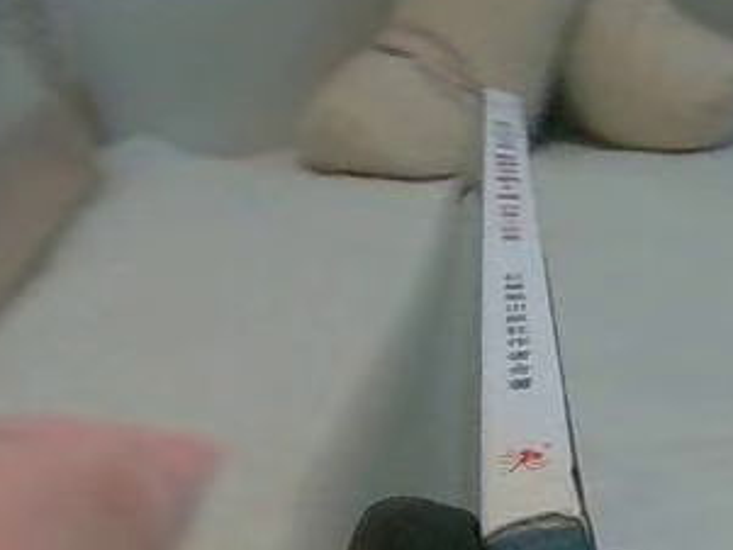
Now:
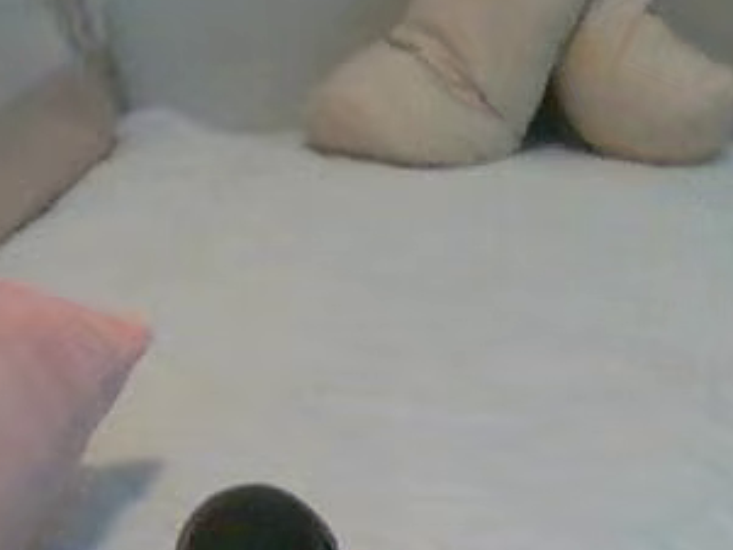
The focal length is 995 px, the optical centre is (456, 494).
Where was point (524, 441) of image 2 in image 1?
[629, 510]
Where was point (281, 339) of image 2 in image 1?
[329, 405]
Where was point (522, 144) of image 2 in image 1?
[531, 145]
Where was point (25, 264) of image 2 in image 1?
[31, 339]
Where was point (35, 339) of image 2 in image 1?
[102, 494]
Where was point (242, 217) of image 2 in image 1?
[254, 258]
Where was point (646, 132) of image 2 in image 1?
[662, 120]
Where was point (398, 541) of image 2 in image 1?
out of view
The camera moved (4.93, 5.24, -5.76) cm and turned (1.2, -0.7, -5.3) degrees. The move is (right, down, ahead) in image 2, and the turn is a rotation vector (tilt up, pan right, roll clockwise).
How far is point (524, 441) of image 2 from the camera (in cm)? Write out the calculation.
Match in image 1: (629, 510)
Lens distortion: small
Without the rotation = (629, 510) rotated by (-1.2, 0.7, 5.3) degrees = (638, 547)
Shift in x = 638 - 524 = 114 px
Pixels from centre = 638 - 456 = 182 px
Depth = (focal length * move right - pixels from centre * move ahead) / shift = (995 * 4.93 - 182 * (-5.76)) / 114 = (4905.35 - (-1048.32)) / 114 = 5953.67 / 114 = 52.2 cm
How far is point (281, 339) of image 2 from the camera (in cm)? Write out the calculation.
Match in image 1: (329, 405)
Lens distortion: small
Without the rotation = (329, 405) rotated by (-1.2, 0.7, 5.3) degrees = (349, 415)
Shift in y = 415 - 339 = 76 px
Pixels from centre = 415 - 494 = -79 px
Depth = (focal length * move down - pixels from centre * move ahead) / shift = (995 * 5.24 - (-79) * (-5.76)) / 76 = (5213.8 - 455.04) / 76 = 4758.76 / 76 = 62.6 cm
